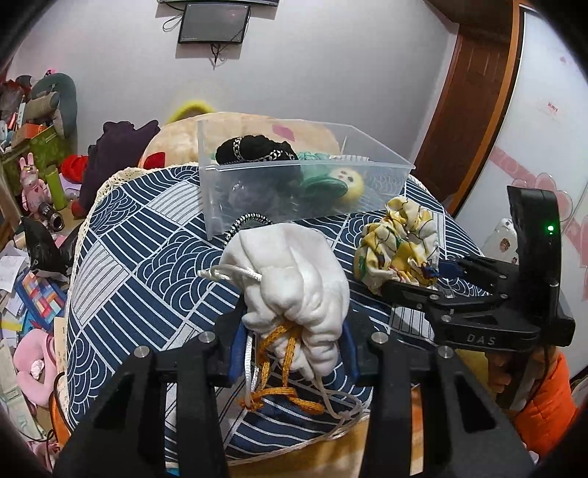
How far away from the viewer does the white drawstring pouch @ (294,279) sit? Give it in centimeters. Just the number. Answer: 8.6
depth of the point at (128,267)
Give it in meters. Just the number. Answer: 0.169
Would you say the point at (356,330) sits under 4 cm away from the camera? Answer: No
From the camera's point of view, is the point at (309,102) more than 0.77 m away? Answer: Yes
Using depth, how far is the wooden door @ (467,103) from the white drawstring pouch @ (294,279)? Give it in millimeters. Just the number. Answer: 2349
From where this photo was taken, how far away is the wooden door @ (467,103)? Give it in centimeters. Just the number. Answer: 132.1
